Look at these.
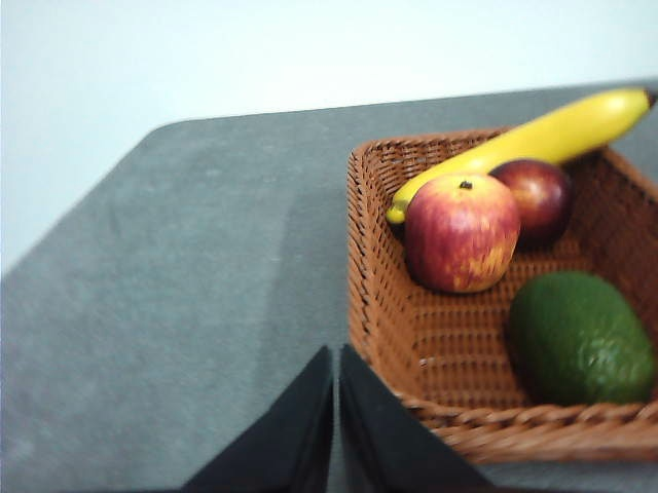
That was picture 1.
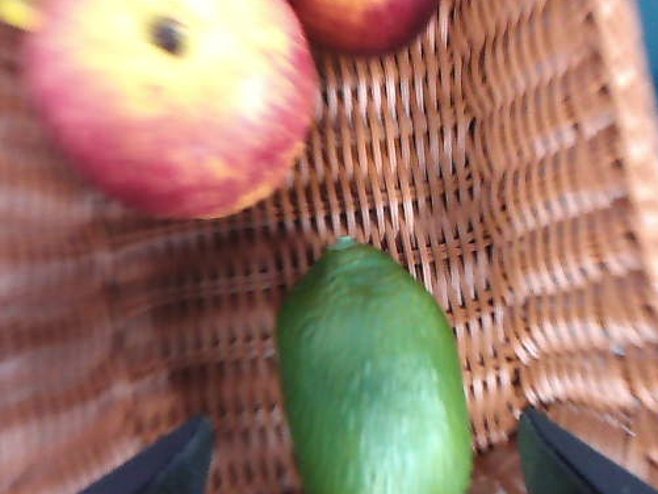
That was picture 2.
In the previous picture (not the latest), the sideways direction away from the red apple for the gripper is left.
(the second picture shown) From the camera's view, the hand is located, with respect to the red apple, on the right.
